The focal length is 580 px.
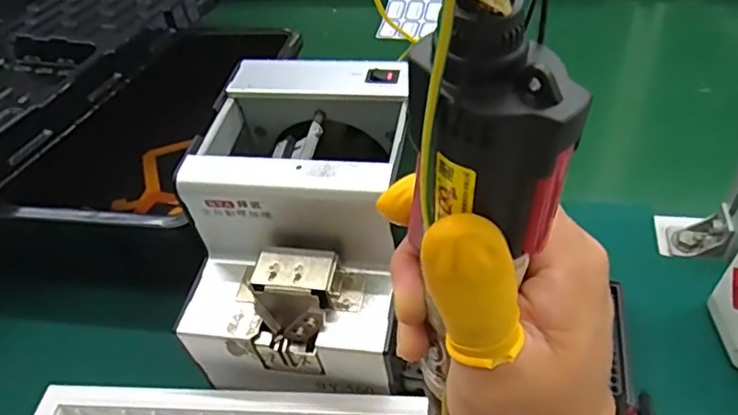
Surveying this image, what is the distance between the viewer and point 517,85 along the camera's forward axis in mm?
128

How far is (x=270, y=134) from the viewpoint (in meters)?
0.400

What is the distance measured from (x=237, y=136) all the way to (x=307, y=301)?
12.8cm

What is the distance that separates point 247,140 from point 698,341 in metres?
0.333

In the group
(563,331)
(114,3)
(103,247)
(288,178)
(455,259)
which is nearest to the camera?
(455,259)

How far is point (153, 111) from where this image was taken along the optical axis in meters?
0.565

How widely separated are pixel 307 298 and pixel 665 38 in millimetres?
642

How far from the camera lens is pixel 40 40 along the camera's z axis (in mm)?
563

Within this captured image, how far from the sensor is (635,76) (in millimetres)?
774

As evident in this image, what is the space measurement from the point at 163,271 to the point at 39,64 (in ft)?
0.916

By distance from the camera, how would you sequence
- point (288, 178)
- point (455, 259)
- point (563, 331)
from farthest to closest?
point (288, 178) > point (563, 331) > point (455, 259)

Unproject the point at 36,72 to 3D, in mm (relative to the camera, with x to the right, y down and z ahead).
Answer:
(-313, -128, 554)

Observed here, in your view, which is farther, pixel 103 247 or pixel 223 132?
pixel 103 247

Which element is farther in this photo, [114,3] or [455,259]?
[114,3]

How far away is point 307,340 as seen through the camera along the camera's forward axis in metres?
0.326

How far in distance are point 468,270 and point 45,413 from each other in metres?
0.323

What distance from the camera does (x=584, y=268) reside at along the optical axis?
0.600 feet

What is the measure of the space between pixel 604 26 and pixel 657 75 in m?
0.102

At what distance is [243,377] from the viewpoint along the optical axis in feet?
1.156

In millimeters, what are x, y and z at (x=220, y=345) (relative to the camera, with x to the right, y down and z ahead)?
(-86, 80, 340)

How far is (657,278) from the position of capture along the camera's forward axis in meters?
0.413

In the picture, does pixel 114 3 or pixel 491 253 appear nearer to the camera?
pixel 491 253

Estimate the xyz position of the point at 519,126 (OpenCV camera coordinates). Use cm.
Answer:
(3.3, -1.8, 12.6)
